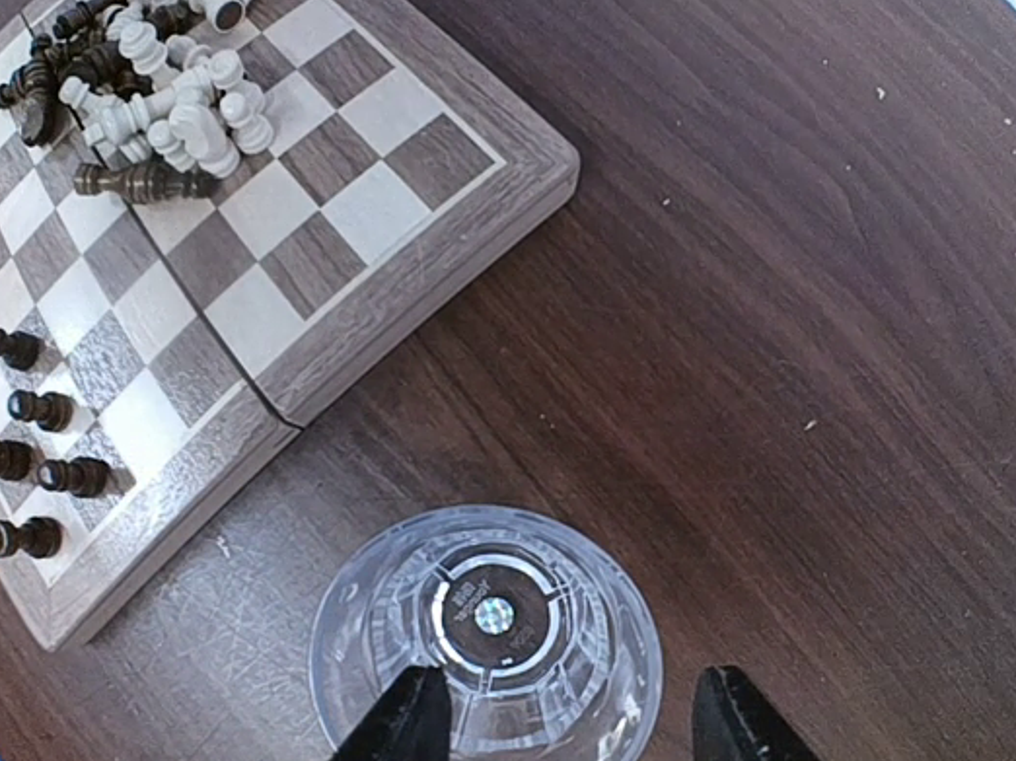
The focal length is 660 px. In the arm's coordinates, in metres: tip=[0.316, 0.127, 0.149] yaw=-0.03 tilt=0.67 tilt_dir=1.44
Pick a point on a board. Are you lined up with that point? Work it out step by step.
Board: pixel (203, 326)
Where the gripper would land, going straight down: (539, 600)
Offset right in the picture ≈ -0.122 m
Offset up in the picture ≈ 0.094 m
Picture right, in the arm's axes = (cos(yaw), sin(yaw)) = (cos(-0.03), sin(-0.03)) = (1.000, -0.030)
Picture up, in the arm's axes = (-sin(yaw), cos(yaw)) = (0.030, 1.000)
Move = offset right × picture right + offset up × picture up = -0.122 × (1.000, -0.030) + 0.094 × (0.030, 1.000) = (-0.119, 0.098) m
Goal = tip + move = (0.316, 0.127) + (-0.119, 0.098) = (0.197, 0.225) m
Distance to move = √((-0.119)² + 0.098²) = 0.154 m
Lined up (within 0.02 m)? 0.154 ≥ 0.02, so no
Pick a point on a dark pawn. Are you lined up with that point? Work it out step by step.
Dark pawn: pixel (16, 349)
Where the gripper would land, going straight down: (539, 600)
Offset right in the picture ≈ -0.207 m
Offset up in the picture ≈ 0.083 m
Picture right, in the arm's axes = (cos(yaw), sin(yaw)) = (cos(-0.03), sin(-0.03)) = (1.000, -0.030)
Picture up, in the arm's axes = (-sin(yaw), cos(yaw)) = (0.030, 1.000)
Move = offset right × picture right + offset up × picture up = -0.207 × (1.000, -0.030) + 0.083 × (0.030, 1.000) = (-0.205, 0.089) m
Goal = tip + move = (0.316, 0.127) + (-0.205, 0.089) = (0.111, 0.216) m
Distance to move = √((-0.205)² + 0.089²) = 0.223 m
Lined up (within 0.02 m)? 0.223 ≥ 0.02, so no
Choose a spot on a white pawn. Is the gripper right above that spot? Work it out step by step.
White pawn: pixel (250, 129)
Where the gripper would land, going straight down: (539, 600)
Offset right in the picture ≈ -0.109 m
Offset up in the picture ≈ 0.166 m
Picture right, in the arm's axes = (cos(yaw), sin(yaw)) = (cos(-0.03), sin(-0.03)) = (1.000, -0.030)
Picture up, in the arm's axes = (-sin(yaw), cos(yaw)) = (0.030, 1.000)
Move = offset right × picture right + offset up × picture up = -0.109 × (1.000, -0.030) + 0.166 × (0.030, 1.000) = (-0.104, 0.169) m
Goal = tip + move = (0.316, 0.127) + (-0.104, 0.169) = (0.212, 0.296) m
Distance to move = √((-0.104)² + 0.169²) = 0.198 m
Lined up (within 0.02 m)? 0.198 ≥ 0.02, so no
